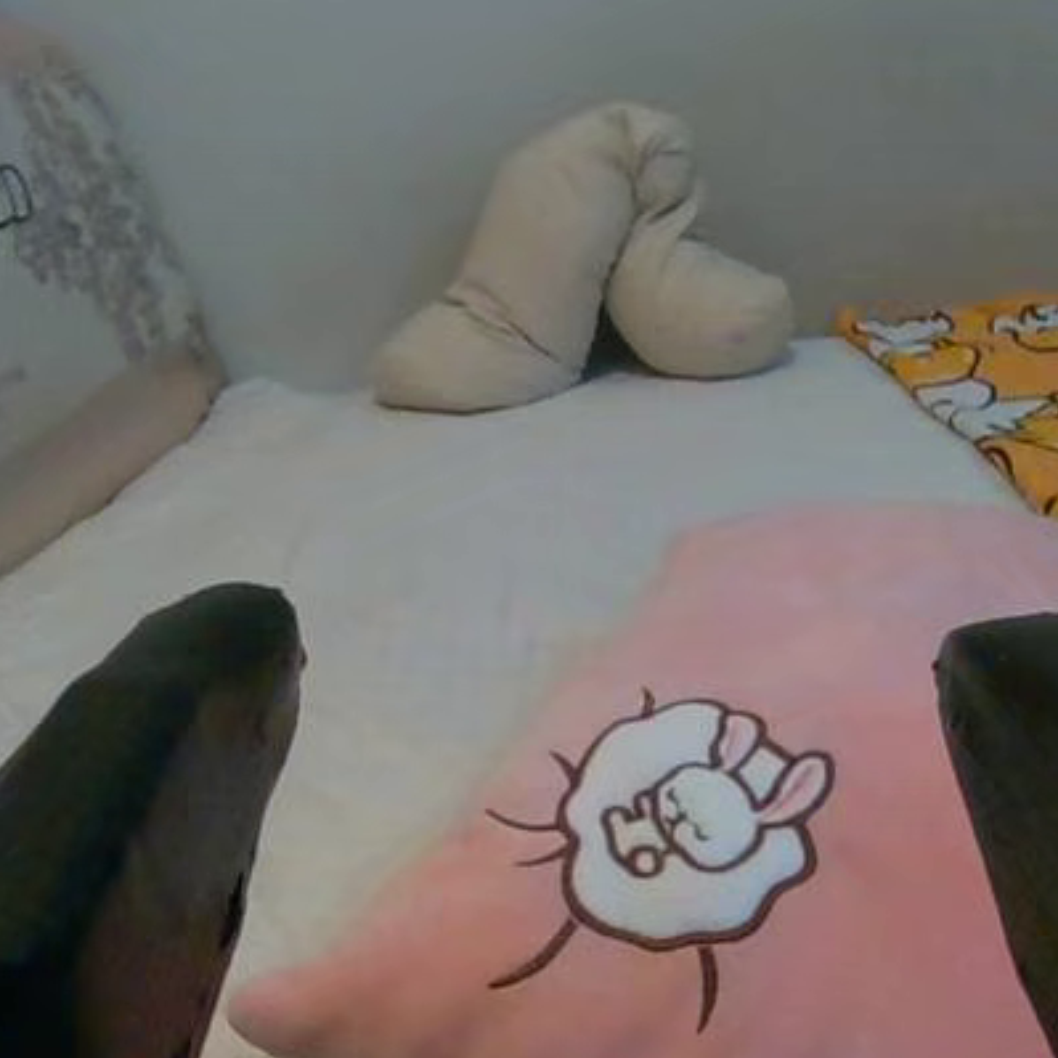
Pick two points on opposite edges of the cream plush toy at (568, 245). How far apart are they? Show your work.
Real span ≈ 25.3 cm
Endpoints: (553, 129), (585, 365)
Apparent span = √((585 - 553)² + (365 - 129)²) = 238 px
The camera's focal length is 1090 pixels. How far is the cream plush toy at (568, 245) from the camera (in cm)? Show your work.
Depth = focal length × real span / apparent span = 1090 × 25.3 / 238 = 115.9 cm
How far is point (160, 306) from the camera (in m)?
1.278
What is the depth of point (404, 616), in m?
0.711
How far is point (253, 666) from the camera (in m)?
0.091
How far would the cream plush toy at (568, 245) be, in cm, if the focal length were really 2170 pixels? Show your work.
Depth = focal length × real span / apparent span = 2170 × 25.3 / 238 = 230.7 cm
